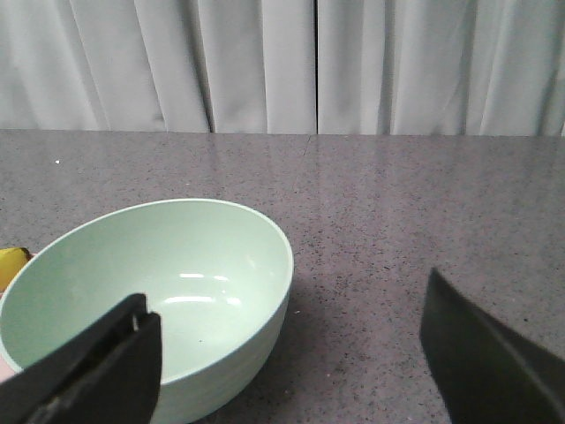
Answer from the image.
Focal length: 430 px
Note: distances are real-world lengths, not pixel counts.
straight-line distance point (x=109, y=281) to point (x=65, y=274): 4 centimetres
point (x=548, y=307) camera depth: 39 centimetres
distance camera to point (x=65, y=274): 35 centimetres
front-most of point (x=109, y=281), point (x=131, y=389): Point (x=131, y=389)
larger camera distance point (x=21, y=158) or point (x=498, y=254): Point (x=21, y=158)
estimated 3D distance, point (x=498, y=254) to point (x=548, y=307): 8 centimetres
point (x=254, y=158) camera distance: 70 centimetres
